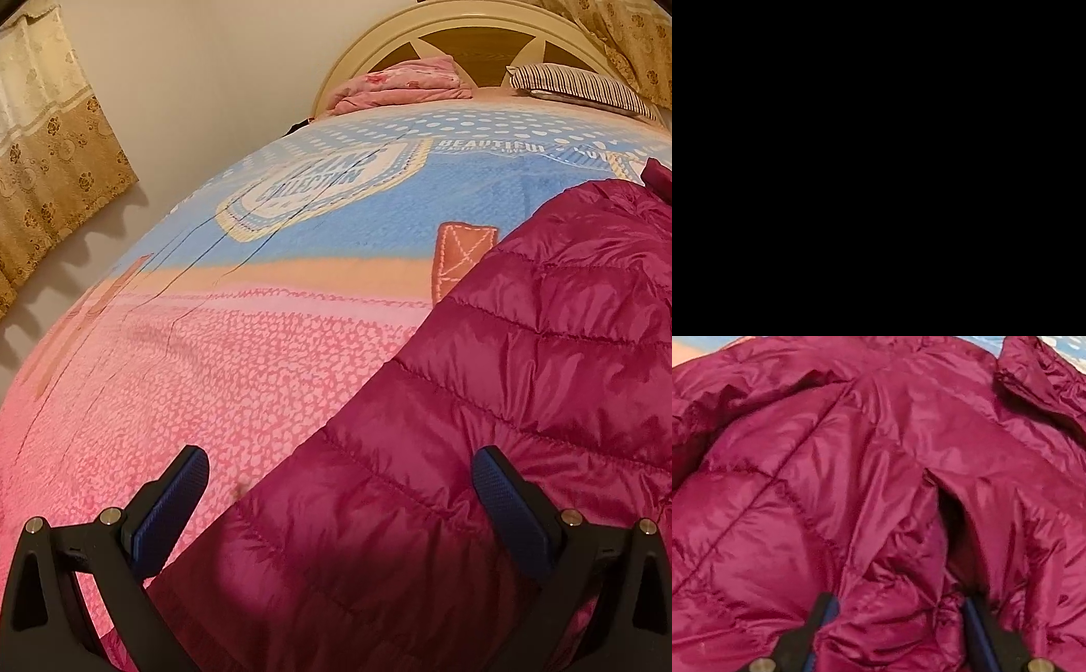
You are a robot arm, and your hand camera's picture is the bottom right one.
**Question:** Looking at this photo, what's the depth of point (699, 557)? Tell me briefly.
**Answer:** Roughly 10.5 cm from the viewpoint.

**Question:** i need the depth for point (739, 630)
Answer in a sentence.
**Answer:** Point (739, 630) sits about 9.3 cm away.

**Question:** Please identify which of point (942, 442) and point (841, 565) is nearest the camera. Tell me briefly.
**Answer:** Going with point (841, 565).

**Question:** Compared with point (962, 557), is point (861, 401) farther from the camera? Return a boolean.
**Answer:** true

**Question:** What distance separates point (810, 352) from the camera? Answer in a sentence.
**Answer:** I'd say 18.8 cm.

